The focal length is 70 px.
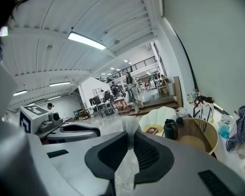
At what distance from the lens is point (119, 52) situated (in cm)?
270.6

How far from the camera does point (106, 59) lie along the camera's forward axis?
3.099m

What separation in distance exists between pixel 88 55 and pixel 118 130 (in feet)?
9.748

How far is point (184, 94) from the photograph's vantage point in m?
1.221

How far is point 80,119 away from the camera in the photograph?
202.03 inches

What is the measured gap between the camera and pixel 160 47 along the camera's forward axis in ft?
6.882

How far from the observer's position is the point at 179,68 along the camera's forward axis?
3.744 ft

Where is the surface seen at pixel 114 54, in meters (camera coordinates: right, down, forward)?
(-0.400, -1.947, 2.799)

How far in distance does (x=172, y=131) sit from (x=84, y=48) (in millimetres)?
3044

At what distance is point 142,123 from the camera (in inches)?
54.30

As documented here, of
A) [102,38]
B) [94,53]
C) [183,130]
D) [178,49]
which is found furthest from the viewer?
[94,53]

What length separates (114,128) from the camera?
2.168 meters

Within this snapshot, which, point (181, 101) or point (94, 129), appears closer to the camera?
point (94, 129)

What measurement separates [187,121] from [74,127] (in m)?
1.118

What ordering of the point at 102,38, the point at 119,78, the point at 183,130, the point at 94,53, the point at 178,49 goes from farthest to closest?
the point at 119,78, the point at 94,53, the point at 102,38, the point at 178,49, the point at 183,130

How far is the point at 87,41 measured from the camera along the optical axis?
54.74 inches

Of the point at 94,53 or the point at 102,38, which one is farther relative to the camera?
the point at 94,53

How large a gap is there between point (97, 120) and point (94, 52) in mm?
3297

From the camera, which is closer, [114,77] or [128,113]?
[128,113]

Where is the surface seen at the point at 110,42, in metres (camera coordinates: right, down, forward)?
(-0.467, -1.983, 2.072)

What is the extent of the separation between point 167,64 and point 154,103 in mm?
1606

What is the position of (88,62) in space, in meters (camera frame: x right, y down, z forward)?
(-1.618, -1.650, 2.914)

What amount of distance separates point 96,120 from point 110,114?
0.900 metres
